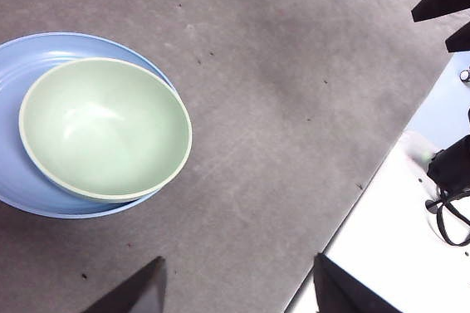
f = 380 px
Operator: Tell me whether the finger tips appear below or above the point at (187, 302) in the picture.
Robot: above
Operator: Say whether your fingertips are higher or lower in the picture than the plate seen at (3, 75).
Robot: lower
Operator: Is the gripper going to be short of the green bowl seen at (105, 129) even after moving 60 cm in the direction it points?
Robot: no
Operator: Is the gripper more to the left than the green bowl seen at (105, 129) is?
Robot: no
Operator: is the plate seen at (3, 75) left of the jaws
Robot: yes
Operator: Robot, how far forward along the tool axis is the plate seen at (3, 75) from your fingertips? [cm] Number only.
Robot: 23.3
